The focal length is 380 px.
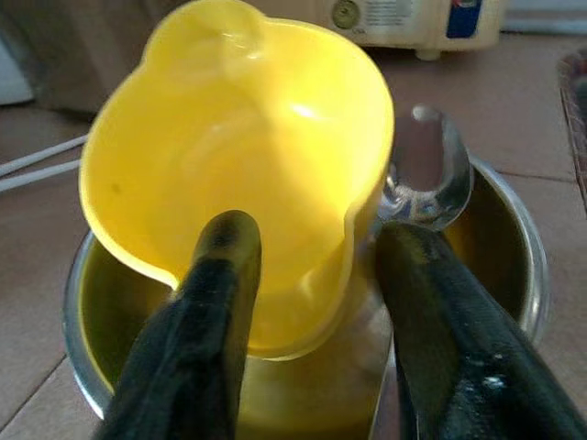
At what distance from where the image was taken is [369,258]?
107mm

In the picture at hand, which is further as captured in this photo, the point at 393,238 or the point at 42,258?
the point at 42,258

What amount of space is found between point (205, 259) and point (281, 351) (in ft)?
0.156

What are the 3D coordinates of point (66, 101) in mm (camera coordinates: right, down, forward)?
(-172, -86, 272)

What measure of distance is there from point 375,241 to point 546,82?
0.244m

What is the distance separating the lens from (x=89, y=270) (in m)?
0.138

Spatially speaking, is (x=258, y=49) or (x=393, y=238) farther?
(x=258, y=49)

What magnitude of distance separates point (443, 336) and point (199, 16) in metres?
0.164

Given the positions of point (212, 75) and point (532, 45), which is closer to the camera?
point (212, 75)

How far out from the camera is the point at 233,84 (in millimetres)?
175

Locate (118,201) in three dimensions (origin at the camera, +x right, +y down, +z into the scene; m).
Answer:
(-0.068, -0.006, 0.140)

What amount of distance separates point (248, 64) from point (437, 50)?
19.0 cm

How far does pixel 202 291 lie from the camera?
0.212ft

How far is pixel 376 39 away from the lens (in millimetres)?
270

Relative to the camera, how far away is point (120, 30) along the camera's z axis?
0.230m

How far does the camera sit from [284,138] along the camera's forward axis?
17.1cm

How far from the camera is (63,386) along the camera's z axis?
0.460 ft
